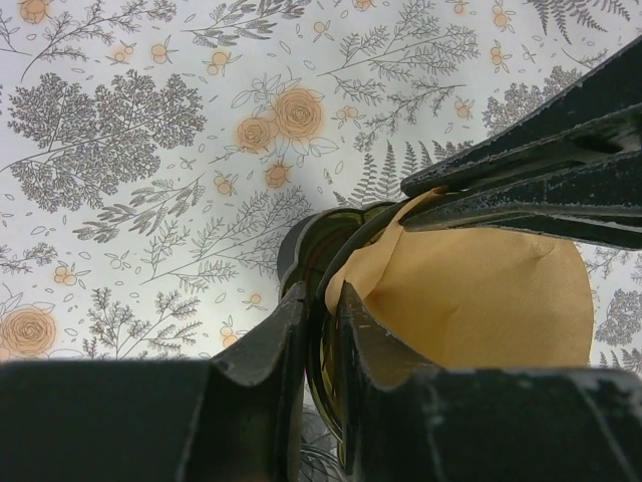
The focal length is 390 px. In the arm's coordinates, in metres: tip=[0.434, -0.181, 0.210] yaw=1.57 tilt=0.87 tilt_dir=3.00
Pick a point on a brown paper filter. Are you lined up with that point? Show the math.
Brown paper filter: at (477, 296)
Spot straight below the gripper: (288, 263)
Gap right in the picture ≈ 0.066 m
Gap up in the picture ≈ -0.003 m
Picture right, in the arm's axes = (cos(yaw), sin(yaw)) = (cos(1.57), sin(1.57)) = (0.001, 1.000)
Picture up, in the arm's axes = (-sin(yaw), cos(yaw)) = (-1.000, 0.001)
Move = gap right * picture right + gap up * picture up = 0.066 * (0.001, 1.000) + (-0.003) * (-1.000, 0.001) = (0.003, 0.066) m
New position = tip + move = (0.434, -0.181) + (0.003, 0.066) = (0.437, -0.115) m
Length of the move = sqrt(0.003^2 + 0.066^2) = 0.066 m
Lined up (within 0.02 m)? 0.066 >= 0.02, so no
